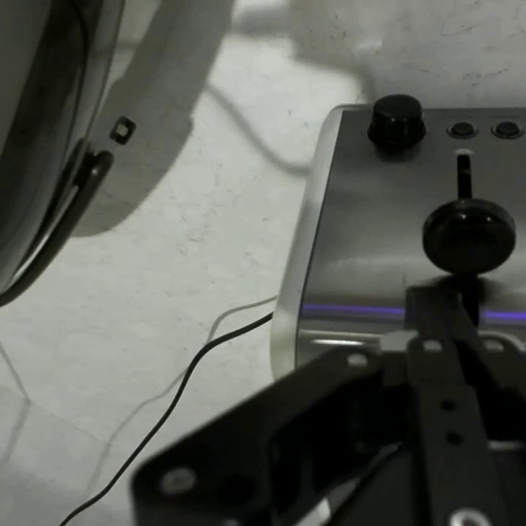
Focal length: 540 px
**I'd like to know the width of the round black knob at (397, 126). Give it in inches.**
roughly 1.0 in

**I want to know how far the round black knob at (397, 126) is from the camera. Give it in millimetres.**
261 mm.

